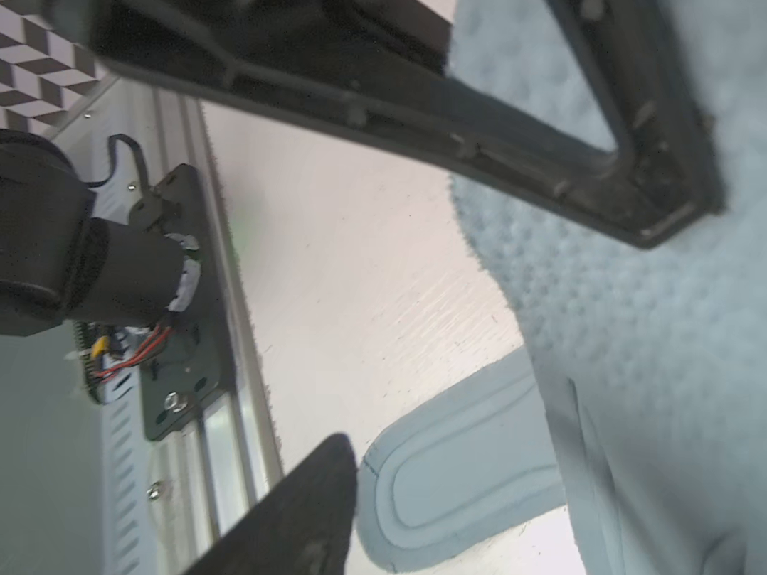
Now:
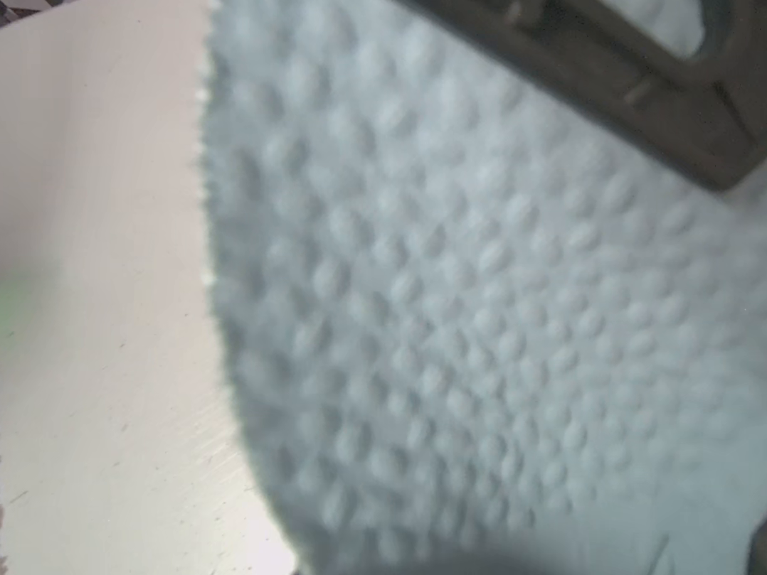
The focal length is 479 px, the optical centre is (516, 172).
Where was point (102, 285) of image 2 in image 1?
[289, 206]
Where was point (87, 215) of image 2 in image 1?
[272, 158]
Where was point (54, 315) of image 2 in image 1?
[266, 231]
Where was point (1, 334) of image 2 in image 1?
[239, 247]
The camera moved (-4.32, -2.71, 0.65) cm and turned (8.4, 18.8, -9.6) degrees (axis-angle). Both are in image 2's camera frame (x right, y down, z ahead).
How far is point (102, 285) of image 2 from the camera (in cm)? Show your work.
Match in image 1: (289, 206)
Lens distortion: small, but non-square pixels can throw off triangulation
Depth by eye ≈ 26.8 cm
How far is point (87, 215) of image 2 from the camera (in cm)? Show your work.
Match in image 1: (272, 158)
Lens distortion: small
Corrected for the turn = (272, 158) rotated by (-8.4, -18.8, 9.6) degrees = (26, 167)
Parallax in x = 26 - 87 = -61 px
Pixels from centre = 26 - 516 = -490 px
Depth = (focal length × move right - pixels from centre × move ahead) / parallax = (479 × (-4.32) - (-490) × 0.65) / (-61) = (-2069.28 - (-318.5)) / (-61) = -1750.78 / (-61) = 28.7 cm
